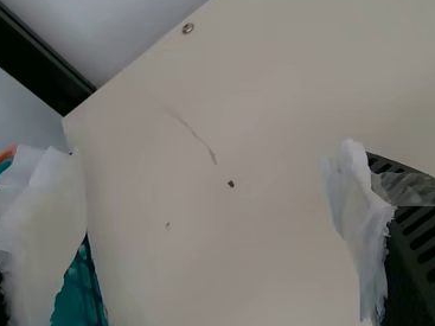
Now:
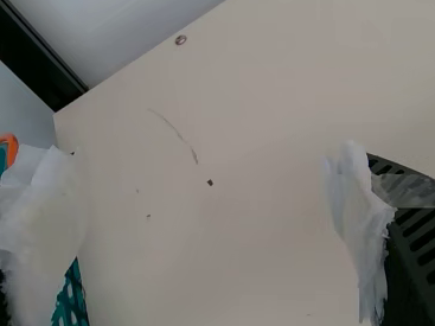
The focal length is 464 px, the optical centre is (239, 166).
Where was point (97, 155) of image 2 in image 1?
[110, 160]
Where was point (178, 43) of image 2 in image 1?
[185, 32]
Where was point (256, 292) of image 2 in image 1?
[290, 303]
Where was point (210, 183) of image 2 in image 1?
[231, 184]
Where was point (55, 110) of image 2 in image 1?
[63, 115]
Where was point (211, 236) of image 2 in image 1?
[236, 242]
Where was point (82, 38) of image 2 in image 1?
[84, 36]
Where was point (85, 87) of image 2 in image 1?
[93, 87]
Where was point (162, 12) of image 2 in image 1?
[166, 0]
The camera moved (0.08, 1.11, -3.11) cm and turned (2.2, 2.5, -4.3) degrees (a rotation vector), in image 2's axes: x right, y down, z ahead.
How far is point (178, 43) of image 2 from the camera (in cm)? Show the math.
Match in image 1: (185, 32)
Lens distortion: small
Without the rotation = (185, 32) rotated by (-2.2, -2.5, 4.3) degrees = (175, 46)
Parallax in x = 175 - 178 = -3 px, too small to triangulate
Depth ≈ 51.3 cm
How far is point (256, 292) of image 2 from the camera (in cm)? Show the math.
Match in image 1: (290, 303)
Lens distortion: small
Without the rotation = (290, 303) rotated by (-2.2, -2.5, 4.3) degrees = (259, 325)
Parallax in y = 325 - 292 = 33 px
Pixels from centre = 325 - 166 = 159 px
Depth = (focal length × move down - pixels from centre × move ahead) / parallax = (464 × 1.11 - 159 × (-3.11)) / 33 = (515.04 - (-494.49)) / 33 = 1009.53 / 33 = 30.6 cm
